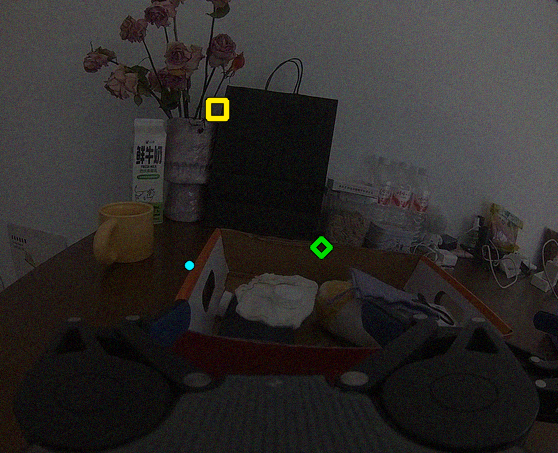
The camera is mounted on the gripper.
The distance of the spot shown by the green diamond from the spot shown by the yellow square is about 17 inches.
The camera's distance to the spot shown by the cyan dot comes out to 16 inches.
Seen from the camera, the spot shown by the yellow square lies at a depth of 24 inches.
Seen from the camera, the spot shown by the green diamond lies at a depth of 15 inches.
